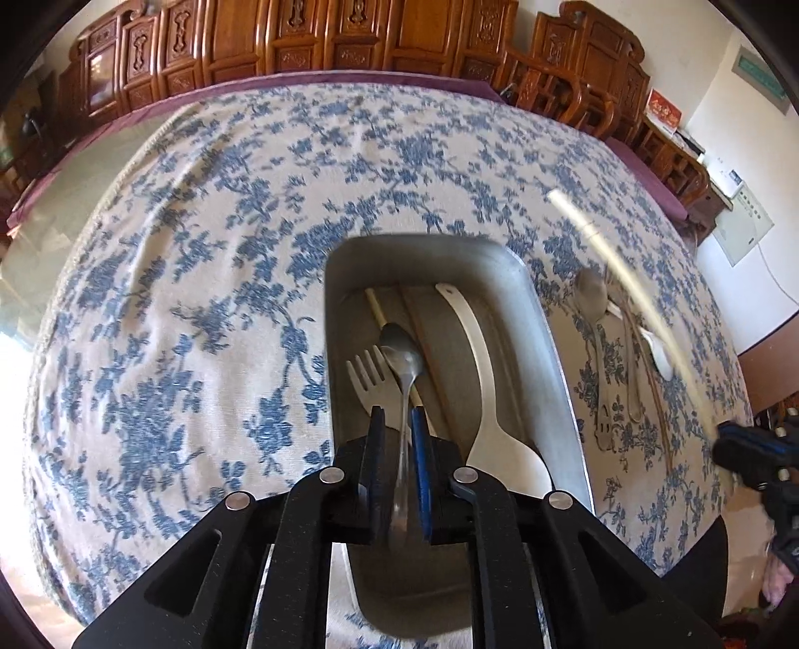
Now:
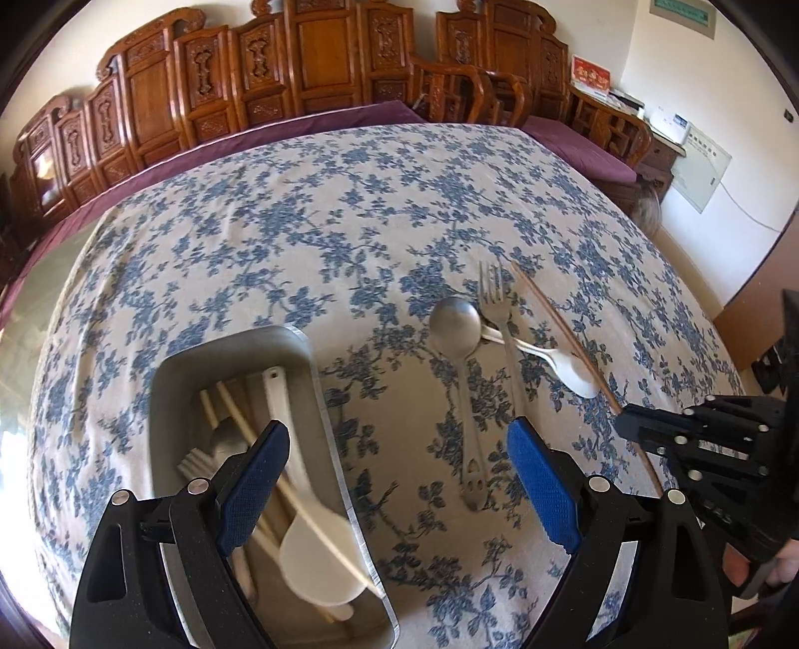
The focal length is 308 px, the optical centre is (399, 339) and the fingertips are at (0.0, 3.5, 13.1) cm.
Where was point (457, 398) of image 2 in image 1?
[593, 352]
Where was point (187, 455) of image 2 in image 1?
[363, 351]
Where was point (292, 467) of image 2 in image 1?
[486, 382]
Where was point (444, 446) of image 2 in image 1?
[585, 389]
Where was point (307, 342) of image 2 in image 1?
[521, 264]
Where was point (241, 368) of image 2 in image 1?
[413, 276]
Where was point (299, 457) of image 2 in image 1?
[491, 371]
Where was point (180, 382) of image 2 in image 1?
[346, 271]
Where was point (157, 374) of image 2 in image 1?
[332, 253]
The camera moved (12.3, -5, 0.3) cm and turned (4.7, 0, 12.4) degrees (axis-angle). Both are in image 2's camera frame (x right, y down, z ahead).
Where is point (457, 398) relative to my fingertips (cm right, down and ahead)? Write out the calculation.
Same point in image 1: (593, 352)
Lens distortion: too large to triangulate
Depth ≈ 22.3 cm
Right of the camera ≈ 4.4 cm
Down from the camera ≈ 4.4 cm
From the fingertips = (right, down, depth) - fingertips = (4.4, 4.4, 22.3) - (0.0, 3.5, 13.1) = (4.4, 0.9, 9.2) cm
Would closing now pinch that exact spot? no
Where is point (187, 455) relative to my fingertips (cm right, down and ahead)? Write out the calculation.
Same point in image 1: (363, 351)
Lens distortion: too large to triangulate
Depth ≈ 16.0 cm
Right of the camera ≈ -14.2 cm
Down from the camera ≈ 7.7 cm
From the fingertips = (right, down, depth) - fingertips = (-14.2, 7.7, 16.0) - (0.0, 3.5, 13.1) = (-14.2, 4.2, 2.9) cm
Would closing now pinch that exact spot? no
